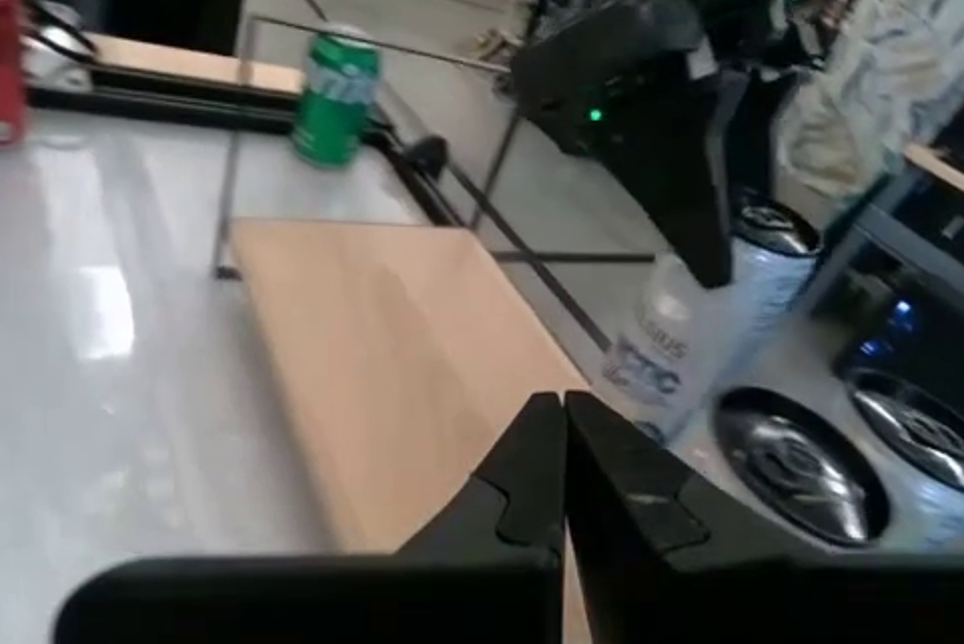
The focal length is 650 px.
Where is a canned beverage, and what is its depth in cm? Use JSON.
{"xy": [341, 67], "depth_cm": 57.7}
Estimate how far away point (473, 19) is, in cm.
480.9
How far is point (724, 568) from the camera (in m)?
0.056
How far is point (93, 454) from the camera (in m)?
0.321
